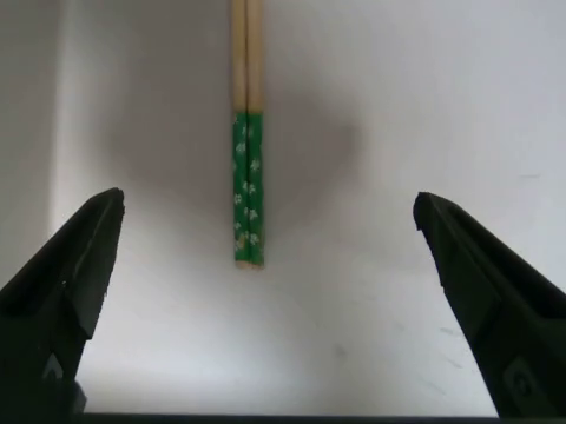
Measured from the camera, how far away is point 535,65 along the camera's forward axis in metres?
0.21

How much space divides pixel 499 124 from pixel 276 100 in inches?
4.48

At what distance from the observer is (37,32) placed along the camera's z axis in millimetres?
154

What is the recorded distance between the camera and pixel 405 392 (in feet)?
0.68

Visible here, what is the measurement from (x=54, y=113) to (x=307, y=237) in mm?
136

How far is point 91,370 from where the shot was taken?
0.19 metres

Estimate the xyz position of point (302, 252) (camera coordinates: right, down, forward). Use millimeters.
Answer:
(9, 20, 197)

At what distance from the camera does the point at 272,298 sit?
0.20m

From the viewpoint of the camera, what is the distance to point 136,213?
185 millimetres

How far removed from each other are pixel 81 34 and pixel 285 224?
0.13 metres

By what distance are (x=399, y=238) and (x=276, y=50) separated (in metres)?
0.11

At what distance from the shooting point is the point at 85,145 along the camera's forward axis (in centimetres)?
17.8

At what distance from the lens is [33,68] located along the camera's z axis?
155mm

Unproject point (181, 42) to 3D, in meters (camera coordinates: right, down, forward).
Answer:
(-0.050, -0.082, 0.181)

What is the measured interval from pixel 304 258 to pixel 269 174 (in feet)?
0.15

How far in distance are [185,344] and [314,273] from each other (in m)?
0.07

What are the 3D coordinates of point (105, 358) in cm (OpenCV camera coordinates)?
(-9.1, 7.5, 18.9)

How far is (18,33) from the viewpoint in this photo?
5.70 inches
